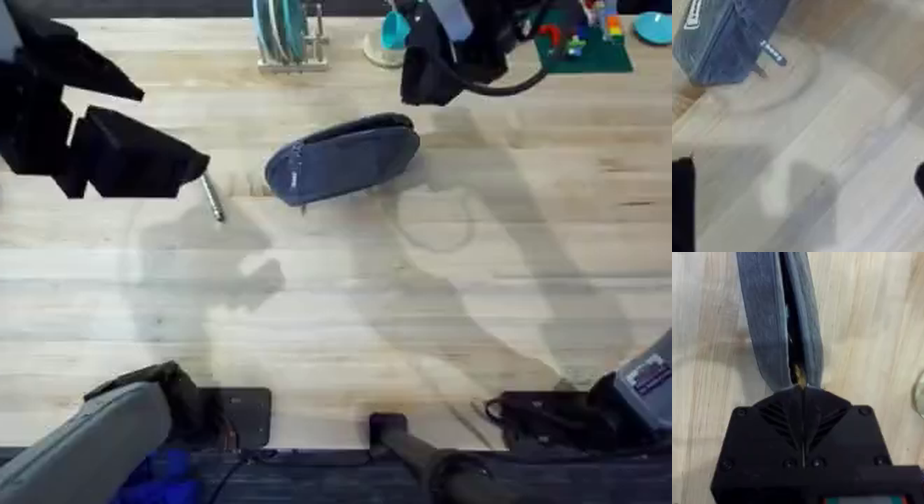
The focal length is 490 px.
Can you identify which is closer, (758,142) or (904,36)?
(758,142)

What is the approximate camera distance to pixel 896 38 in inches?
20.07

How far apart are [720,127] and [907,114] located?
181 millimetres

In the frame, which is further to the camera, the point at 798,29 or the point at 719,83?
the point at 798,29

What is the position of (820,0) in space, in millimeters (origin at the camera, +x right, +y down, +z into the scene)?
(20, -123, 496)

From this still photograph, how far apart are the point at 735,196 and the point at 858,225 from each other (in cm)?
11.9

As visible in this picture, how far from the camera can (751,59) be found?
44.3cm

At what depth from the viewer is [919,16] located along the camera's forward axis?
1.700ft

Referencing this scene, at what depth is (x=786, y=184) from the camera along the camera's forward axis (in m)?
0.466

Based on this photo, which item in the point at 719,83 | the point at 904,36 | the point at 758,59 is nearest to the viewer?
the point at 719,83

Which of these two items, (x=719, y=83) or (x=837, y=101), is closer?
(x=719, y=83)

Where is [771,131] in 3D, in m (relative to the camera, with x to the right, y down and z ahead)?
(-0.025, 0.006, 0.468)

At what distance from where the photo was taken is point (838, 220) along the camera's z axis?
47.4 cm

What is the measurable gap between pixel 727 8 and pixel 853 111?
0.574 ft

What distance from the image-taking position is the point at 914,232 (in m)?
0.489

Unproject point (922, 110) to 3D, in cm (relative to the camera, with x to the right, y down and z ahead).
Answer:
(11.6, -1.5, 50.7)

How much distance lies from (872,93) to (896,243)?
144mm

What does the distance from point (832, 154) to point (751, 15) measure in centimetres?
16.0

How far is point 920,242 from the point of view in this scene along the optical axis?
49.0 cm

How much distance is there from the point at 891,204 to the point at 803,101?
0.127 meters

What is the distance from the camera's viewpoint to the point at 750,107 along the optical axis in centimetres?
46.6

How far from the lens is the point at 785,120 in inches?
18.62

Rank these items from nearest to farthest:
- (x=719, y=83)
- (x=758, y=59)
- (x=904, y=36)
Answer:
1. (x=719, y=83)
2. (x=758, y=59)
3. (x=904, y=36)
